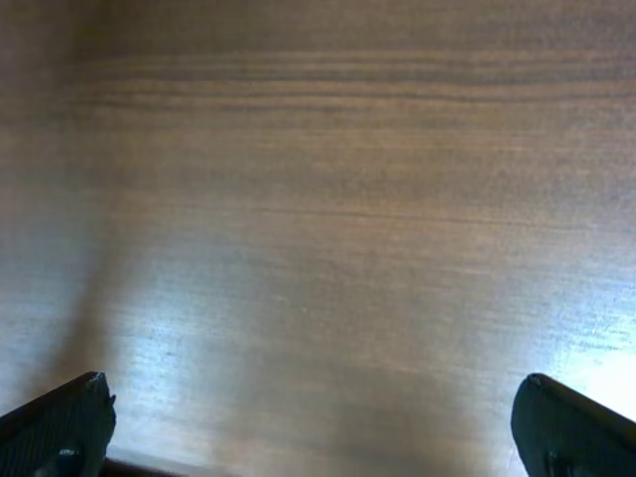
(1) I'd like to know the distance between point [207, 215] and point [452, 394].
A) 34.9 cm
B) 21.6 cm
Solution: B
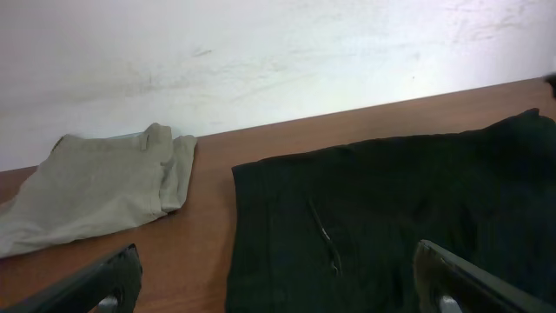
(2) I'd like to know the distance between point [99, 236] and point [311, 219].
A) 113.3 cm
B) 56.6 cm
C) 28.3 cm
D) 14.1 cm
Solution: C
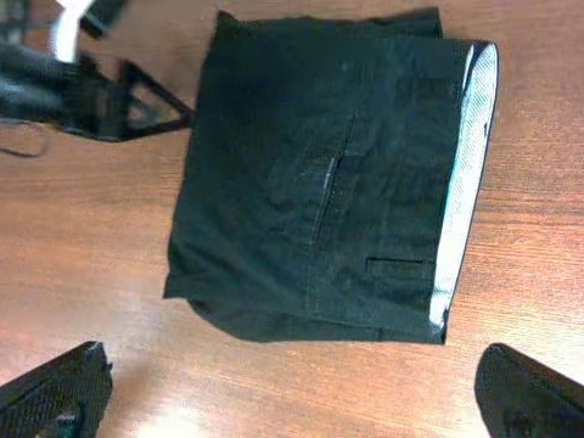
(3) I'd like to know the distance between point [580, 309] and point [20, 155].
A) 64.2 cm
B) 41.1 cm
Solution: A
